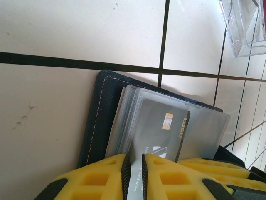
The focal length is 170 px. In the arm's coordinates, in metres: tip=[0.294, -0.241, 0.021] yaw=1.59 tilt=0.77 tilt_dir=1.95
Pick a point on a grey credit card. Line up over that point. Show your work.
Grey credit card: at (160, 133)
Spot straight below the gripper: (131, 159)
Offset right in the image ≈ 0.023 m
Offset up in the image ≈ 0.010 m
Image right, in the arm's axes = (cos(yaw), sin(yaw)) = (cos(1.59), sin(1.59)) = (-0.019, 1.000)
Image up, in the arm's axes = (-sin(yaw), cos(yaw)) = (-1.000, -0.019)
Move = offset right × image right + offset up × image up = 0.023 × (-0.019, 1.000) + 0.010 × (-1.000, -0.019) = (-0.010, 0.023) m
Goal = tip + move = (0.294, -0.241) + (-0.010, 0.023) = (0.284, -0.218) m
Length of the move = √((-0.010)² + 0.023²) = 0.025 m
Lined up to begin with (within 0.02 m)? 0.025 ≥ 0.02, so no
